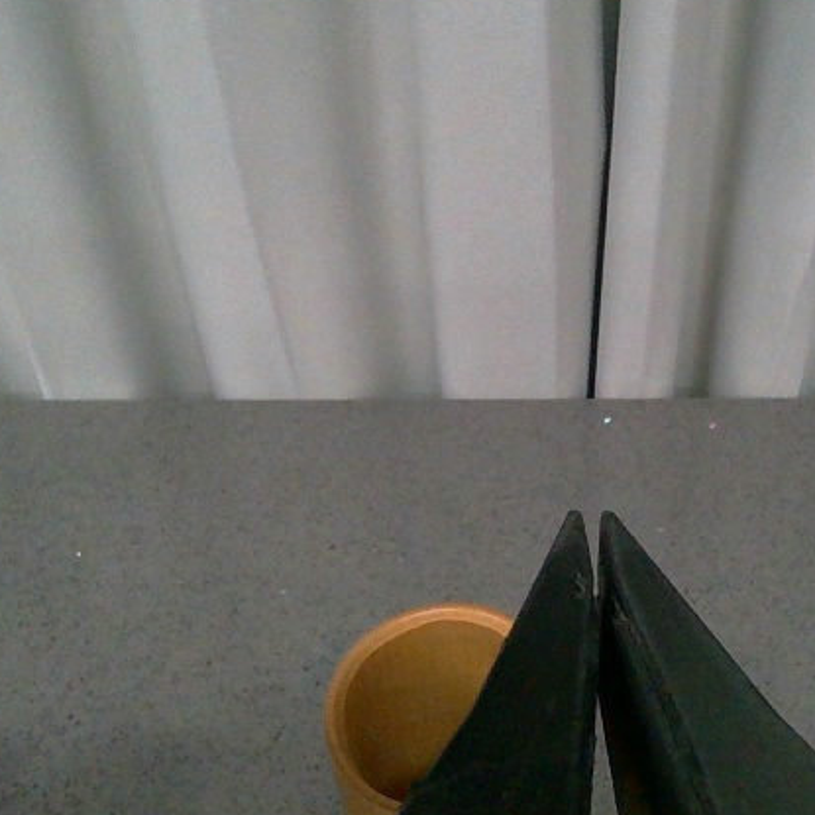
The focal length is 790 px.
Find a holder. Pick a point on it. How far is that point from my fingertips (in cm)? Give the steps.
Where the fingertips would meet: at (567, 533), depth ~ 10.0 cm
Holder: at (405, 713), depth ~ 29.6 cm
Forward = object depth - fingertip depth = 29.6 - 10.0 = 19.6 cm
Right of the fingertips ~ -4.6 cm
Down from the fingertips ~ 11.3 cm
Total distance = sqrt(forward**2 + right**2 + down**2) = sqrt(19.6**2 + (-4.6)**2 + 11.3**2) = 23.1 cm
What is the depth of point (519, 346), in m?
0.635
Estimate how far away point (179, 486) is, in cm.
56.3
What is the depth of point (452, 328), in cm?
63.2
